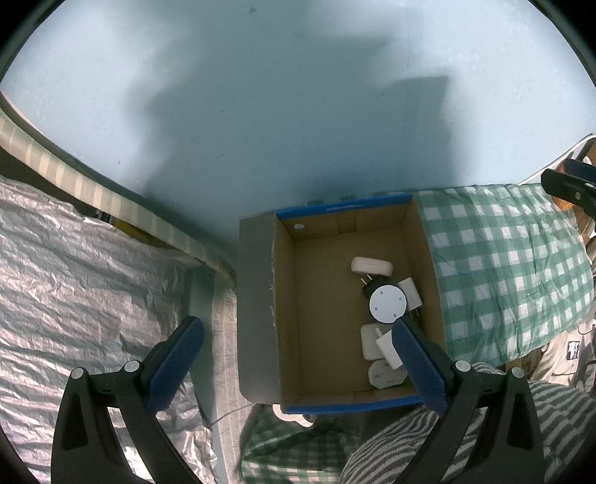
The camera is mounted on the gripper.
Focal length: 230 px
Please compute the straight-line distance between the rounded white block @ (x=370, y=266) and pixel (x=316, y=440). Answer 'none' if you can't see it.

81.4 centimeters.

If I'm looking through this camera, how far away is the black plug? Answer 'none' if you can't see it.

35.5 centimeters.

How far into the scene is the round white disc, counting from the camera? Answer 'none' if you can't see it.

31.3 centimeters.

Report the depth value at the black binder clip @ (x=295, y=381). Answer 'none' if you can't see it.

none

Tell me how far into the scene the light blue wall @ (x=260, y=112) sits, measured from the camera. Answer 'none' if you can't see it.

26.2 centimeters.

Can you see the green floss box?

No.

